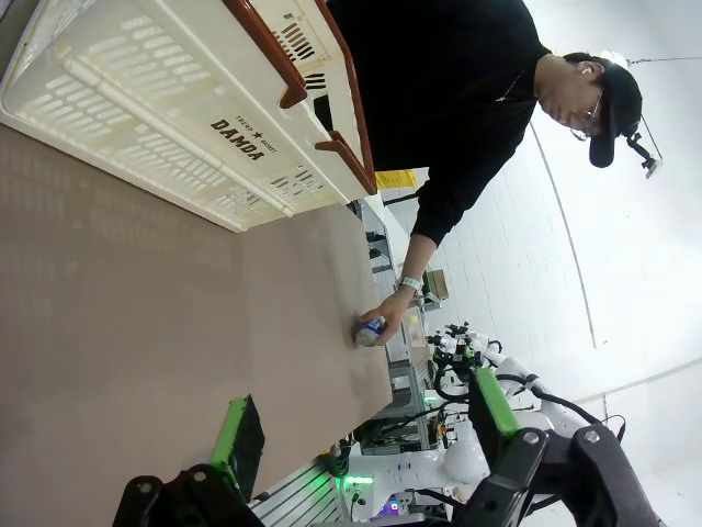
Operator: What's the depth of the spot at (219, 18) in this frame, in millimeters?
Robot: I'd say 190 millimeters.
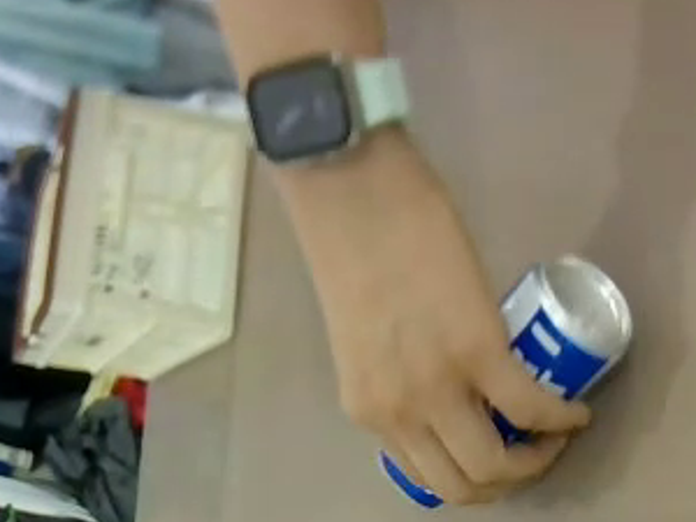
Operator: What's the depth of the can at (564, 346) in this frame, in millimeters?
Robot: I'd say 356 millimeters.
